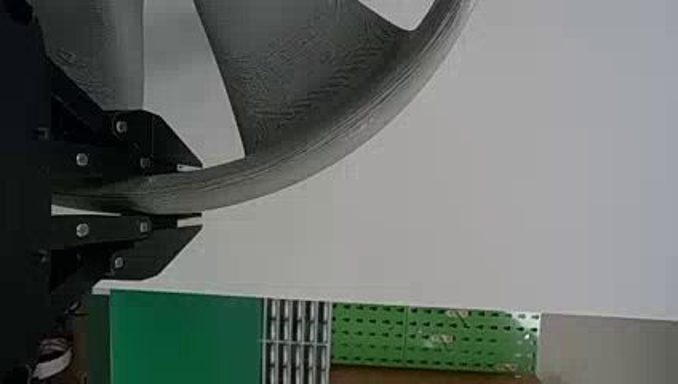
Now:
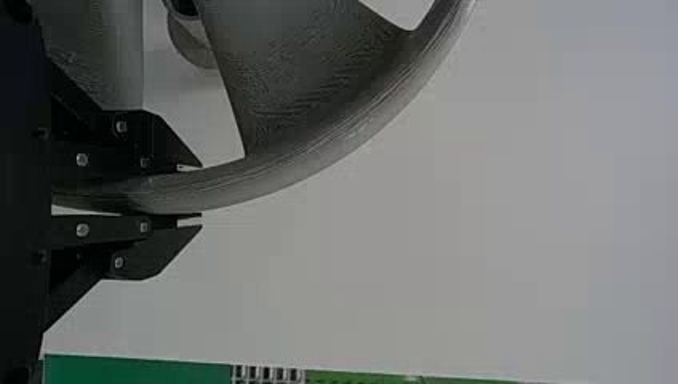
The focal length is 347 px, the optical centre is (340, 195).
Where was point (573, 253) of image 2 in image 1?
[591, 191]
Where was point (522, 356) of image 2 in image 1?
[540, 288]
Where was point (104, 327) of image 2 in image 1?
hidden
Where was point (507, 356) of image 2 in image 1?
[527, 288]
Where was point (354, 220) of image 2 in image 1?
[380, 163]
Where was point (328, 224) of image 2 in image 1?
[357, 168]
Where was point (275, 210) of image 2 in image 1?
hidden
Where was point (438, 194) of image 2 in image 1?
[460, 137]
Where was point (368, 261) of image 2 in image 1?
[394, 201]
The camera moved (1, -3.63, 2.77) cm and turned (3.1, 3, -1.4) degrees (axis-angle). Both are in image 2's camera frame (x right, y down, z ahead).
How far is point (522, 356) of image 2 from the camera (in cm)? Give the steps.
Match in image 1: (540, 288)
Lens distortion: small
Corrected for the turn = (540, 288) rotated by (-3.1, -3, 1.4) degrees = (517, 310)
Parallax in y = 310 - 356 = -46 px
Pixels from centre = 310 - 195 = 115 px
Depth = (focal length · move down - pixels from centre · move ahead) / parallax = (347 · (-3.63) - 115 · 2.77) / (-46) = (-1259.61 - 318.55) / (-46) = -1578.16 / (-46) = 34.3 cm
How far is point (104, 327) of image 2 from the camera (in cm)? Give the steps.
Match in image 1: hidden, so can't triangulate
Estimated depth ≈ 32.7 cm
